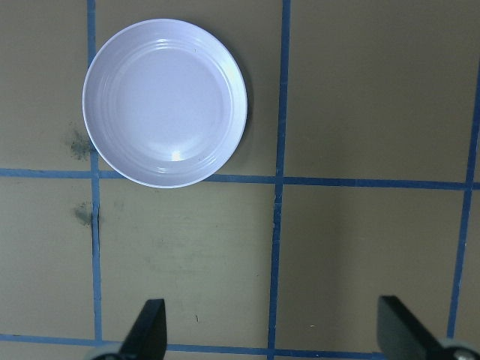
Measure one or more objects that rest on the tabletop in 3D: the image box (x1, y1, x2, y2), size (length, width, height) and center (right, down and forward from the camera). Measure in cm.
- white plate: [82, 19, 247, 188]; [19.3, 19.1, 2.3]; [-8.9, -9.0, 42.7] cm

